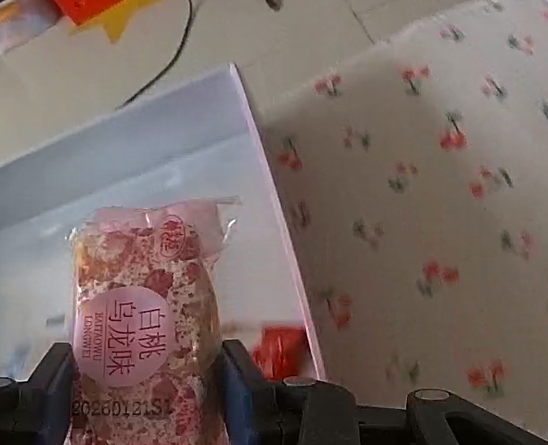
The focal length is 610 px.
The depth at the spot at pixel (18, 96) is 0.930 m.
The depth at the spot at pixel (23, 438) is 0.084 m.
The depth at the spot at pixel (421, 310) is 0.227 m.
The depth at the spot at pixel (13, 292) is 0.290 m.
